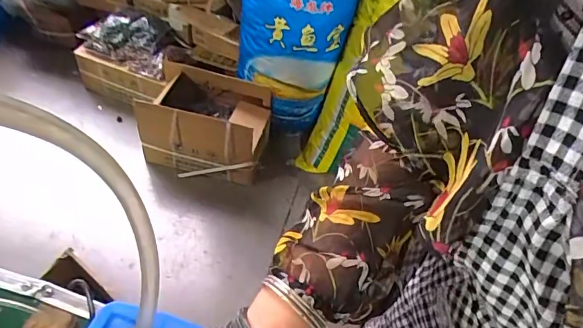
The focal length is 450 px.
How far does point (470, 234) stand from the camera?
0.236m

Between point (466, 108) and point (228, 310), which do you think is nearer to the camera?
point (466, 108)

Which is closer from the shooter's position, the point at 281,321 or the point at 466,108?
the point at 466,108

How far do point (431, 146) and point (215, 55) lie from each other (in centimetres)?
153.3

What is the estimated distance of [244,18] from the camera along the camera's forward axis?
4.690 ft

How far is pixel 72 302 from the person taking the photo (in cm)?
44.9

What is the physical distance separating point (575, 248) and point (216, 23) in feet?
5.200

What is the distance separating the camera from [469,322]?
0.341 m

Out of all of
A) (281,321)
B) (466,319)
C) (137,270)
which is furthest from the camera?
(137,270)

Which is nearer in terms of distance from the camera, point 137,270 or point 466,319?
point 466,319

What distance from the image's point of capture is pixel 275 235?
1.423 meters

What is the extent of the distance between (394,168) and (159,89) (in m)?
1.428

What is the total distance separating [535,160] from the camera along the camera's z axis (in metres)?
0.193

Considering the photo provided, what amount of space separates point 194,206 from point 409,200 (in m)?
1.204

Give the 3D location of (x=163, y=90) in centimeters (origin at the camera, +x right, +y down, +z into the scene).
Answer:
(-45.3, -25.8, 160.0)

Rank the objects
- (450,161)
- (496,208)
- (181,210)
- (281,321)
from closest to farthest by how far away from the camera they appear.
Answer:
(496,208)
(450,161)
(281,321)
(181,210)

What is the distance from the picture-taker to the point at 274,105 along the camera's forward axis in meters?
1.519

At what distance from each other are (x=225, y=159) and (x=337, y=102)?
15.61 inches

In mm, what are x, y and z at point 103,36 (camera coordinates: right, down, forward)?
(-692, -466, 1672)

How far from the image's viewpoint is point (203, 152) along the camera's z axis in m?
1.411

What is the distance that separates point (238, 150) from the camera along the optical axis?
4.585ft

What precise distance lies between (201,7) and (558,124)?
169.2cm

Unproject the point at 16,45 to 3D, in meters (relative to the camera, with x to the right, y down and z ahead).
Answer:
(-1.245, -0.533, 2.065)
